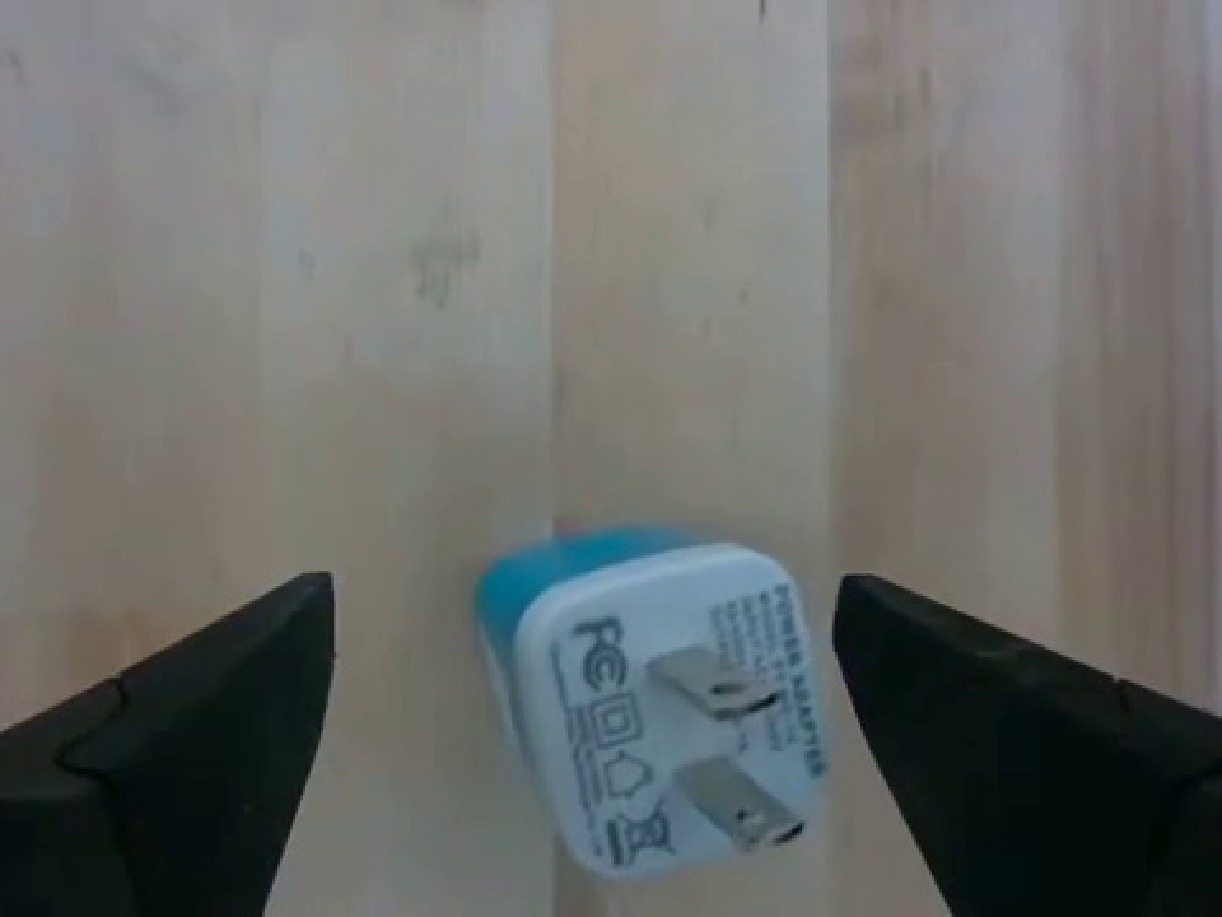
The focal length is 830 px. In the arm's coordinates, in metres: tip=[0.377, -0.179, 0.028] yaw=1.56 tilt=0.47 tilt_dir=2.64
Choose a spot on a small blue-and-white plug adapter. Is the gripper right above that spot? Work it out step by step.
Small blue-and-white plug adapter: at (658, 694)
Going straight down, the gripper lands at: (592, 610)
Error right in the picture ≈ 0.004 m
Error up in the picture ≈ -0.009 m
Picture right, in the arm's axes = (cos(yaw), sin(yaw)) = (cos(1.56), sin(1.56)) = (0.011, 1.000)
Picture up, in the arm's axes = (-sin(yaw), cos(yaw)) = (-1.000, 0.011)
Move = error right × picture right + error up × picture up = 0.004 × (0.011, 1.000) + (-0.009) × (-1.000, 0.011) = (0.009, 0.004) m
Goal = tip + move = (0.377, -0.179) + (0.009, 0.004) = (0.386, -0.175) m
Length of the move = √(0.009² + 0.004²) = 0.010 m
Lined up (within 0.02 m)? 0.010 < 0.02, so yes
